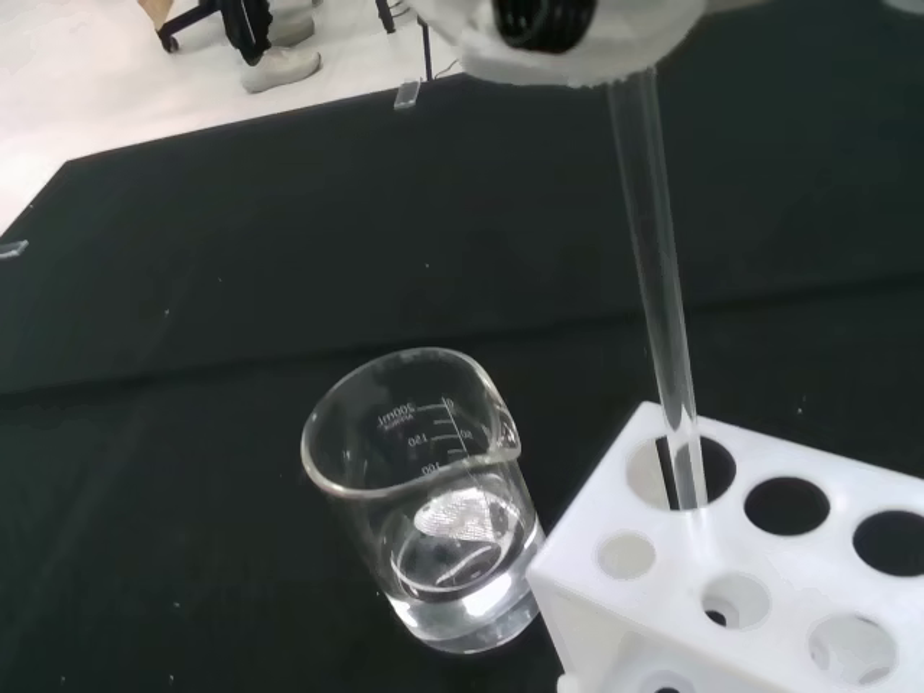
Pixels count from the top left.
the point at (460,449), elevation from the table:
4.6 centimeters
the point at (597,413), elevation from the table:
0.0 centimeters
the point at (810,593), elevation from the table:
8.6 centimeters
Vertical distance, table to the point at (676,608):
8.6 centimeters
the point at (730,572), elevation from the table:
8.6 centimeters
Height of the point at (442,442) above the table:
5.1 centimeters
